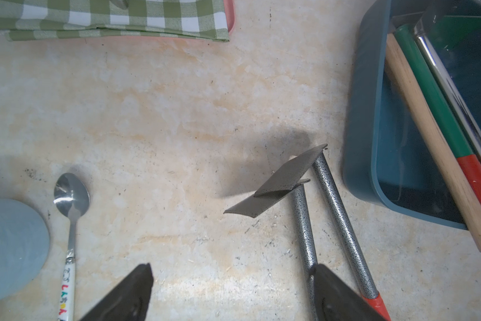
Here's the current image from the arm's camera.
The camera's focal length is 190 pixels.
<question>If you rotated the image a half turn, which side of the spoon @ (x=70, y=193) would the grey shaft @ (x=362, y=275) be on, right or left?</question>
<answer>left</answer>
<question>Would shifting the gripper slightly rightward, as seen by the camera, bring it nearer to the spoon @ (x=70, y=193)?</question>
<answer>no</answer>
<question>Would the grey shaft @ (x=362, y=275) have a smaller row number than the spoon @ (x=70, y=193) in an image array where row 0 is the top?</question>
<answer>no</answer>
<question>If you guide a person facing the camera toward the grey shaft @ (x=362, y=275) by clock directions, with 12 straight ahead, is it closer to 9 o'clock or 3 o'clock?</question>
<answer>9 o'clock</answer>
